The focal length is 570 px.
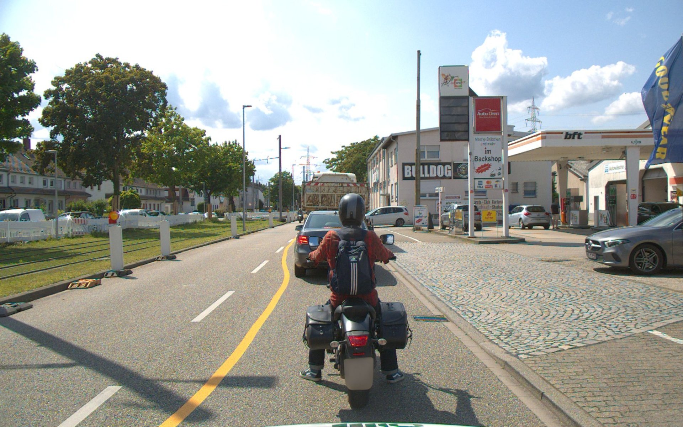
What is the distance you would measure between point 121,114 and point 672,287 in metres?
35.8

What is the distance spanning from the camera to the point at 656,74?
55.1ft

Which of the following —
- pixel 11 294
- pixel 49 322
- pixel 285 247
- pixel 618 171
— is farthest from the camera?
pixel 618 171

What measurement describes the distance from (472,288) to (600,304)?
262 cm

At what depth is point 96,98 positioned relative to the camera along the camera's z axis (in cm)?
3794

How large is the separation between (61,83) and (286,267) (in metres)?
32.2

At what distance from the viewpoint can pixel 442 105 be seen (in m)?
25.6

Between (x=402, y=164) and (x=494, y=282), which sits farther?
(x=402, y=164)

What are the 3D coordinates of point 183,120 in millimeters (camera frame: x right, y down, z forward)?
(-17482, -9127, 61488)

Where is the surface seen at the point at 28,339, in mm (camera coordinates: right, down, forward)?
(-4011, 1552, 7242)

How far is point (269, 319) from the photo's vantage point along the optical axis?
8.13m

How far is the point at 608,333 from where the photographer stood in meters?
6.84

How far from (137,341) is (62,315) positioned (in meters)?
2.91

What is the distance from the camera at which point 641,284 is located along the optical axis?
1042 centimetres

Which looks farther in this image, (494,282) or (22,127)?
(22,127)

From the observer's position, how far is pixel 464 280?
12.0 meters

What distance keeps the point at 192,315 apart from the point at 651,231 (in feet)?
31.5

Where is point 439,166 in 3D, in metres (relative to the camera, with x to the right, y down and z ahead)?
(7.98, -3.57, 49.82)

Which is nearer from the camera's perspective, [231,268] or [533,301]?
[533,301]

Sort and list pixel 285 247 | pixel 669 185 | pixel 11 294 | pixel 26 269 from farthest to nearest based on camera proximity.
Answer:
pixel 669 185 → pixel 285 247 → pixel 26 269 → pixel 11 294

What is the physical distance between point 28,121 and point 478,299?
23.2m

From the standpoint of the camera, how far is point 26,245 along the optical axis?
26.4 metres

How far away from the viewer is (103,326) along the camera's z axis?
789 cm
